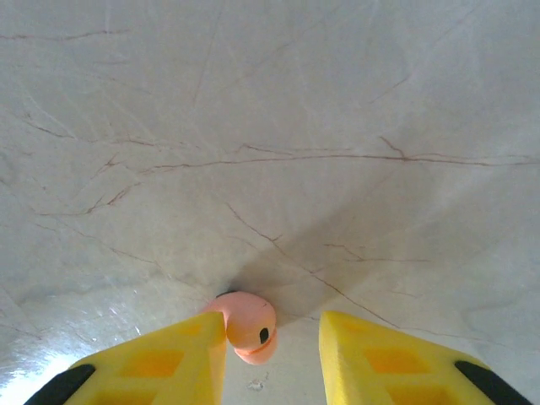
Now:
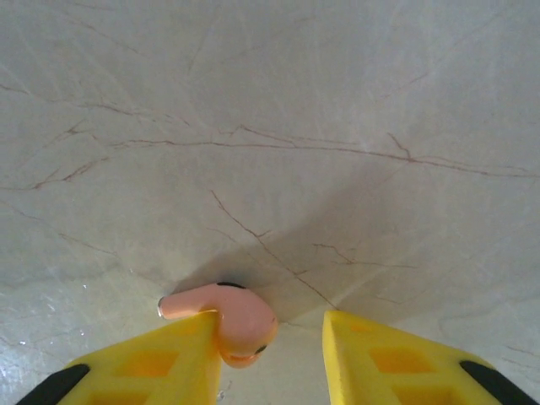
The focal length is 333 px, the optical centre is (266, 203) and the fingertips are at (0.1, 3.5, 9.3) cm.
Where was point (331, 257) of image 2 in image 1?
[342, 256]
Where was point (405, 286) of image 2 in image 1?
[420, 279]
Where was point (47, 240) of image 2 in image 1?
[102, 254]
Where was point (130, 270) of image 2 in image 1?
[169, 276]
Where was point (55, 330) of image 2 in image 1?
[117, 328]
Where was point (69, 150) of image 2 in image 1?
[109, 179]
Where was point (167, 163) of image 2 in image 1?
[187, 183]
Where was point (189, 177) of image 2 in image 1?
[206, 193]
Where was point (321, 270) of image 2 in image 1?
[335, 268]
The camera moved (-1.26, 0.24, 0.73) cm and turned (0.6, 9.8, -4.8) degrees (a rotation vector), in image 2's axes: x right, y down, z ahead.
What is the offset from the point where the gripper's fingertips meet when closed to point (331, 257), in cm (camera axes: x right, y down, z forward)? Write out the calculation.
Same point in image 1: (342, 256)
Lens distortion: small
Corrected for the turn = (342, 256) rotated by (-0.6, -9.8, 4.8) degrees = (279, 262)
Parallax in x = 279 - 331 = -52 px
Pixels from centre = 279 - 266 = 13 px
Depth = (focal length * move right - pixels from centre * move ahead) / parallax = (333 * (-1.26) - 13 * 0.73) / (-52) = (-419.58 - 9.49) / (-52) = -429.07 / (-52) = 8.3 cm
Right of the camera = (x - centre x) * depth / focal length = (331 - 266) * 8.3 / 333 = 1.6 cm
Down from the camera = (y - centre y) * depth / focal length = (257 - 203) * 8.3 / 333 = 1.3 cm
Offset = (right, down, depth) - fingertips = (1.6, 1.3, 8.3) - (0.1, 3.5, 9.3) = (1.5, -2.2, -1.0) cm
Would closing now pinch that exact spot? no
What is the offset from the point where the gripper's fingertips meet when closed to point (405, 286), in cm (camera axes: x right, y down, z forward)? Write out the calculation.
Same point in image 1: (420, 279)
Lens distortion: small
Corrected for the turn = (420, 279) rotated by (-0.6, -9.8, 4.8) degrees = (349, 288)
Parallax in x = 349 - 405 = -56 px
Pixels from centre = 349 - 266 = 83 px
Depth = (focal length * move right - pixels from centre * move ahead) / parallax = (333 * (-1.26) - 83 * 0.73) / (-56) = (-419.58 - 60.59) / (-56) = -480.17 / (-56) = 8.6 cm
Right of the camera = (x - centre x) * depth / focal length = (405 - 266) * 8.6 / 333 = 3.6 cm
Down from the camera = (y - centre y) * depth / focal length = (286 - 203) * 8.6 / 333 = 2.1 cm
Offset = (right, down, depth) - fingertips = (3.6, 2.1, 8.6) - (0.1, 3.5, 9.3) = (3.5, -1.4, -0.7) cm
Would closing now pinch that exact spot? maybe
